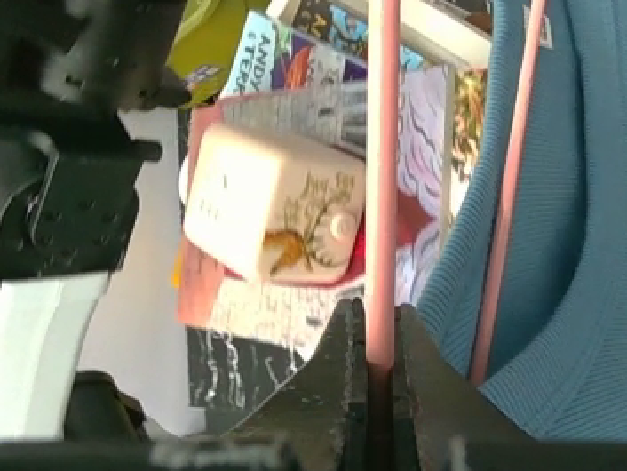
Input: Please report the distance between the lens and the spot at pixel (396, 411). (Unit: centimeters) No need to be exact. Write numbers in words.
Output: Nine centimetres
Input: What depth would a depth sensor at the camera report for the spot at pixel (36, 416) in centimeters? No need to be exact. Write numbers in words.
Output: Thirty-six centimetres
Input: Based on this photo, what's the distance between the spot at pixel (171, 425) and the spot at pixel (217, 87) in centimeters? No need to be exact. Write numbers in words.
Output: Forty-eight centimetres
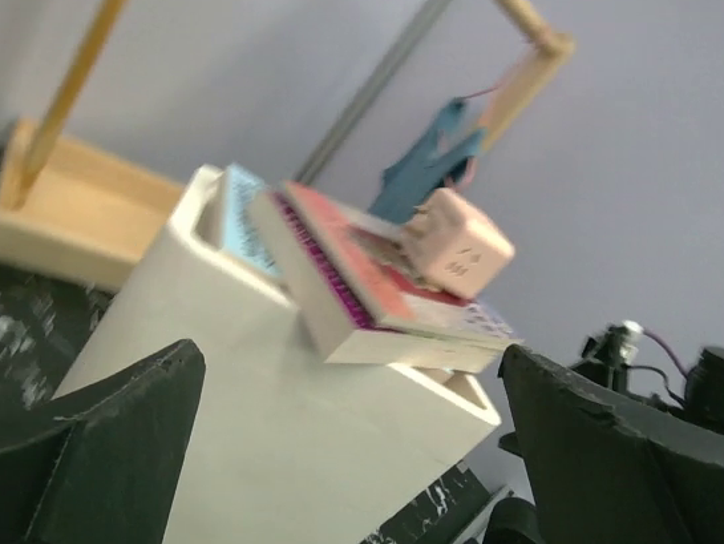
Input: Please report the distance between the lens and the spot at pixel (237, 402). (Unit: centimeters) No need to be exact. Write numbers in words.
Output: Thirty-three centimetres
Input: What depth would a depth sensor at the camera report for the spot at pixel (106, 285) in centimeters? No need to be exact. Write numbers in words.
Output: Sixty-two centimetres
Input: Based on this photo, what's the distance between the spot at pixel (484, 383) and the spot at pixel (106, 285) in centimeters? No need to be exact. Write numbers in words.
Output: Sixty-five centimetres
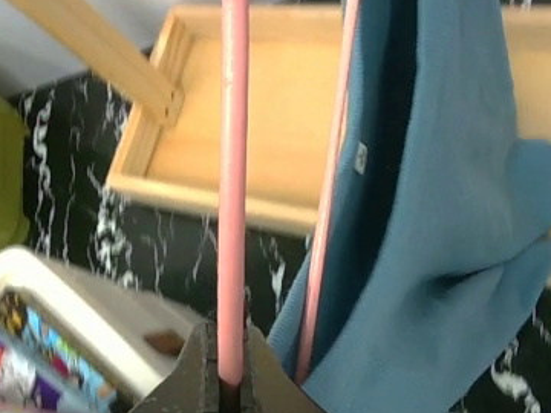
Input: Please report the distance between the lens and the spot at pixel (98, 346). (Unit: centimeters) No need to be exact. Write numbers in words.
Output: Thirty-eight centimetres
Input: What depth would a depth sensor at the camera report for the spot at pixel (143, 280) in centimeters? No need to be exact. Write numbers in words.
Output: Sixty-nine centimetres
Input: Based on this photo, what's the distance between the spot at pixel (84, 303) and the spot at pixel (149, 13) in centimeters? No need to be exact. Write numbers in words.
Output: Forty-seven centimetres
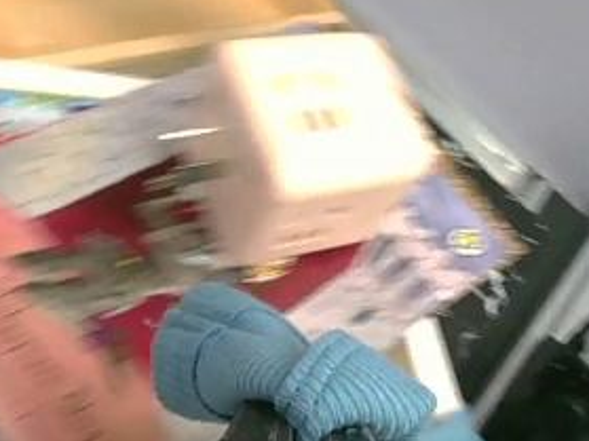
Input: Please report the distance between the lens and the spot at pixel (41, 197). (Unit: centimeters) No need to be exact. Write numbers in words.
Output: Twenty-seven centimetres
Input: What depth would a depth sensor at the camera report for the spot at pixel (254, 361) in centimeters? No need to be exact. Write numbers in words.
Output: Thirteen centimetres
Input: Based on this photo, what's the distance between the spot at pixel (41, 197) and the spot at pixel (568, 1) in centimeters? No need to be exact. Write numbers in words.
Output: Sixty-four centimetres
